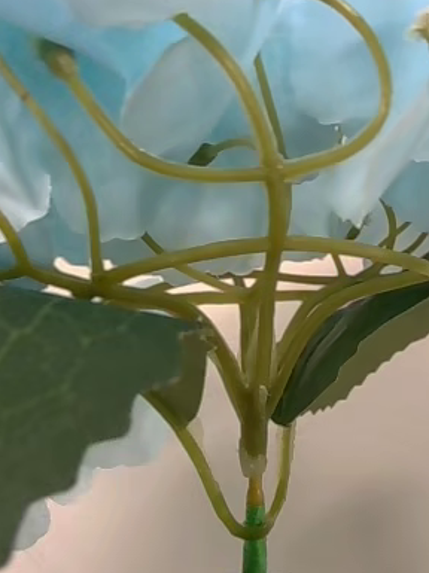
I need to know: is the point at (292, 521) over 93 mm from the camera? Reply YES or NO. YES.
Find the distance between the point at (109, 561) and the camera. 183 mm.
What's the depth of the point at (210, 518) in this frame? 190 mm.
